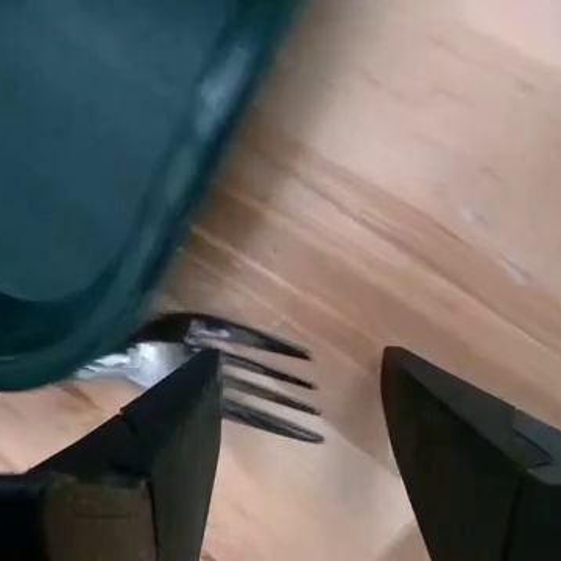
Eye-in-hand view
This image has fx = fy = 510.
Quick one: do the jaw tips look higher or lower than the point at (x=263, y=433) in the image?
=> higher
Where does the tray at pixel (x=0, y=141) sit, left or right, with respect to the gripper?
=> left
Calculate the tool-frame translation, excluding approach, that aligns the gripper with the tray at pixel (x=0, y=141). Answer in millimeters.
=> left 87 mm and up 43 mm
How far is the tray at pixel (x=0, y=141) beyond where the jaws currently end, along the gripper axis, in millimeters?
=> 58 mm
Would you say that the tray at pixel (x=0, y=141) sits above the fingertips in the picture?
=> yes
